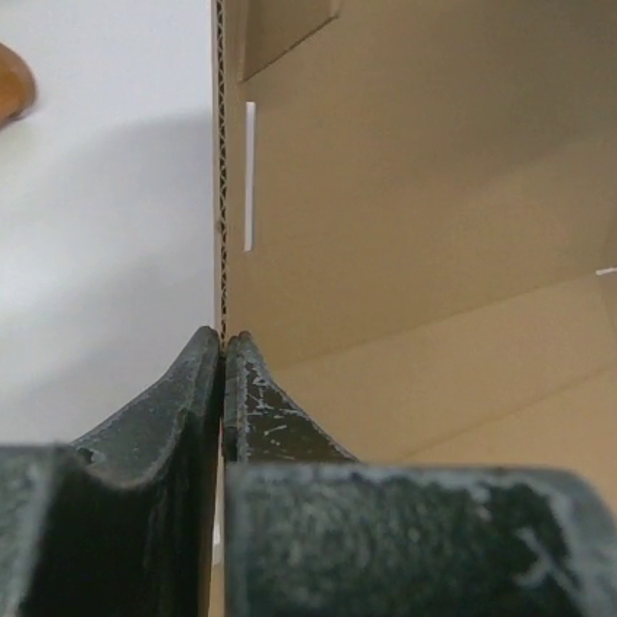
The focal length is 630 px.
The box near (526, 93) sits 21.0 centimetres from the gripper's fingertips.
